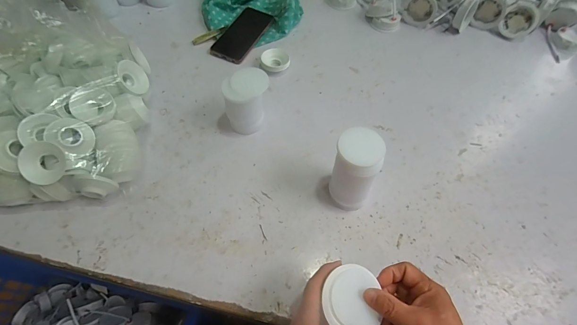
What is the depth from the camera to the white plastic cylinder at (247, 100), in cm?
48.4
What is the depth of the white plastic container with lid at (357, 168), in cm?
40.7
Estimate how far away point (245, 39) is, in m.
0.63
